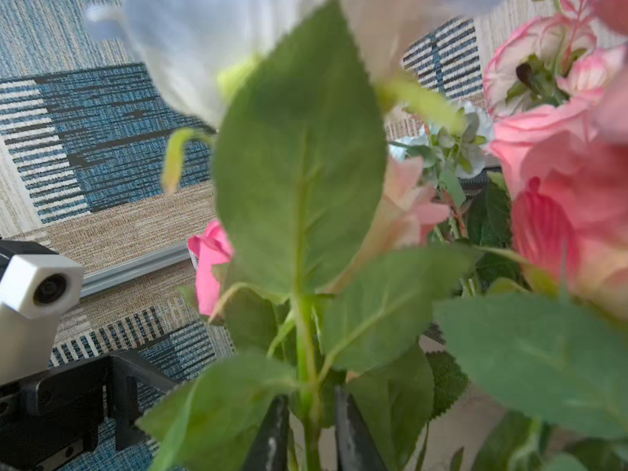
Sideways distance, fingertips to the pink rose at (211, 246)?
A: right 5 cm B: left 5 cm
B
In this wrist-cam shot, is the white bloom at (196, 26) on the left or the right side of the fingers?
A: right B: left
B
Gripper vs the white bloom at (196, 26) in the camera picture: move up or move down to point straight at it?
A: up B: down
A
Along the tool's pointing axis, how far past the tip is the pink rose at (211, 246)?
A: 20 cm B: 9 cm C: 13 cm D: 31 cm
B
